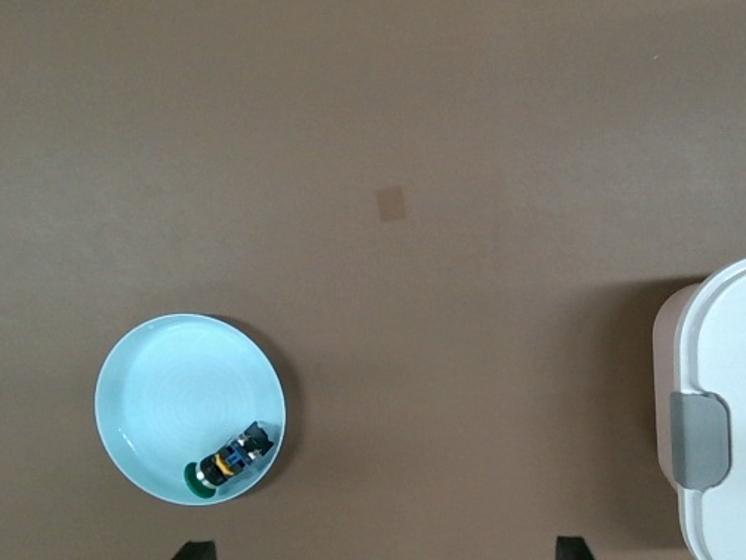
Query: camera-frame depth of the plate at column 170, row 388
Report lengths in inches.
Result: 22 in
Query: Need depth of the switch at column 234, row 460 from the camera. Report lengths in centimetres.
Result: 52 cm
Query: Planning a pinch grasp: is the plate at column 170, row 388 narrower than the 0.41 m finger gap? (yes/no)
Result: yes
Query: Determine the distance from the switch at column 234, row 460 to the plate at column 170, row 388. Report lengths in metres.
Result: 0.10 m
